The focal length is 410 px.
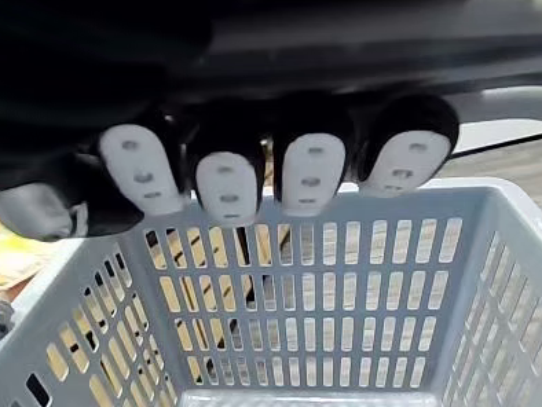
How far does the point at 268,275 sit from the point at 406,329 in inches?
4.64

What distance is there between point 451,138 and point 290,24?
0.108ft

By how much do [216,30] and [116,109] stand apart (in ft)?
0.064

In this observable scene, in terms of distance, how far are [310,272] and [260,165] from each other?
0.793 ft

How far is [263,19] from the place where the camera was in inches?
2.55

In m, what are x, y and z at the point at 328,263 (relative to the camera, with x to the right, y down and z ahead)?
(0.041, 0.044, 0.308)

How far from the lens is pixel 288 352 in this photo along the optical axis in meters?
0.338

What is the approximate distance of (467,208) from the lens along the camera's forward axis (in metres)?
0.274

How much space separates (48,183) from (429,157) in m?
0.071

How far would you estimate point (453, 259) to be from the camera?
0.288 m

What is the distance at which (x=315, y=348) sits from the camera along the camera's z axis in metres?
0.335

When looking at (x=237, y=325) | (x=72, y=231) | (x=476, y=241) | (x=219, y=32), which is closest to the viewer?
(x=219, y=32)

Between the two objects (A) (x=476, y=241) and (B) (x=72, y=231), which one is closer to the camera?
(B) (x=72, y=231)

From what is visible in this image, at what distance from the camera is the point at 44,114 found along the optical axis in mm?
59

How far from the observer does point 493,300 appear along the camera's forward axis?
0.254 meters

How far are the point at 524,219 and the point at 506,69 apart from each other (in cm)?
17.9

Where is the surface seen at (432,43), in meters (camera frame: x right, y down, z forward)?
(0.024, -0.024, 0.065)

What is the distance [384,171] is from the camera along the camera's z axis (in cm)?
8.1

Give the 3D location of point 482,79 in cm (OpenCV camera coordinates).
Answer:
(3.3, -2.0, 7.1)

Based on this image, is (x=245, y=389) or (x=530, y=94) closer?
(x=530, y=94)

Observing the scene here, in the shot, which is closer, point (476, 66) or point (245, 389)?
point (476, 66)

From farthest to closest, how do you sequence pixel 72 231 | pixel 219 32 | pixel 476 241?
1. pixel 476 241
2. pixel 72 231
3. pixel 219 32

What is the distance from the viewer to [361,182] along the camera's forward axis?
0.086 metres
